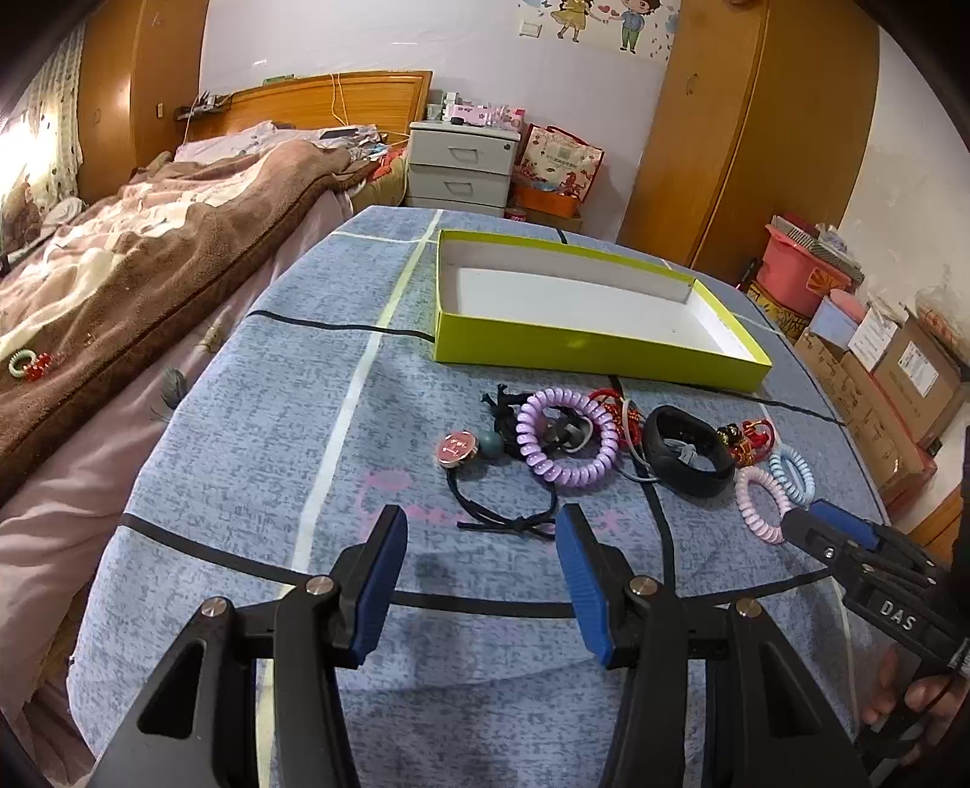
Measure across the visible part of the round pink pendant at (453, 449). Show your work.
Actual size ≈ 2.0 cm
Edge pixels: (437, 459), (475, 437)
Size in the image = √((475 - 437)² + (459 - 437)²) = 44 px
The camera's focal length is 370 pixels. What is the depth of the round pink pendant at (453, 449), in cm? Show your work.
Distance = focal length · actual size / size in the image = 370 · 2.0 / 44 = 16.8 cm
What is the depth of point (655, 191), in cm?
122.3
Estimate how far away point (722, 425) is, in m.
0.228
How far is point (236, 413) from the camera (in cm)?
16.7
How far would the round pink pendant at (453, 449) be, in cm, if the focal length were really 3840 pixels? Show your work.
Distance = focal length · actual size / size in the image = 3840 · 2.0 / 44 = 174.5 cm
